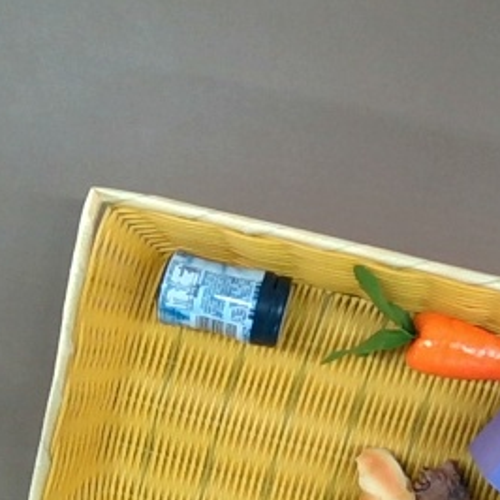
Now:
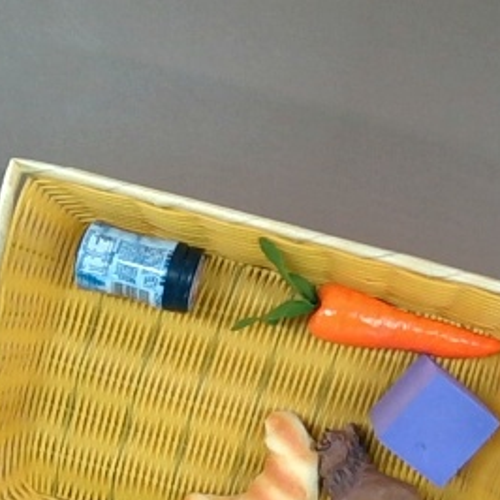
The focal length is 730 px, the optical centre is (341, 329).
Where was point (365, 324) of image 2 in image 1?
[468, 354]
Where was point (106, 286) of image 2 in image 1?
[190, 320]
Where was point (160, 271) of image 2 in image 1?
[249, 304]
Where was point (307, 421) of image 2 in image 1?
[400, 458]
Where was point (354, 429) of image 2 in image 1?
[453, 467]
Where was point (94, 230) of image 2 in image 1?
[178, 261]
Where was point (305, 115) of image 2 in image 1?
[394, 132]
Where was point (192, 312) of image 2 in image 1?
[278, 345]
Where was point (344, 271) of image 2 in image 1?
[444, 298]
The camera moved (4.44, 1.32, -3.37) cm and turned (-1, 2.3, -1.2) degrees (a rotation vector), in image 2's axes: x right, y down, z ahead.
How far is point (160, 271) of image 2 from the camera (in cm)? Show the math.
In image 1: (249, 304)
Lens distortion: small
Without the rotation = (249, 304) rotated by (1, -2.3, 1.2) degrees = (220, 289)
Disparity in x = 220 - 160 = 60 px
Pixels from centre = 220 - 341 = -121 px
Depth = (focal length * move right - pixels from centre * move ahead) / disparity = (730 * 4.44 - (-121) * (-3.37)) / 60 = (3241.2 - 407.77) / 60 = 2833.43 / 60 = 47.2 cm
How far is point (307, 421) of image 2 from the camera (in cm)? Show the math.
In image 1: (400, 458)
Lens distortion: small
Without the rotation = (400, 458) rotated by (1, -2.3, 1.2) degrees = (368, 446)
Disparity in x = 368 - 307 = 61 px
Pixels from centre = 368 - 341 = 27 px
Depth = (focal length * move right - pixels from centre * move ahead) / disparity = (730 * 4.44 - 27 * (-3.37)) / 61 = (3241.2 - (-90.99)) / 61 = 3332.19 / 61 = 54.6 cm
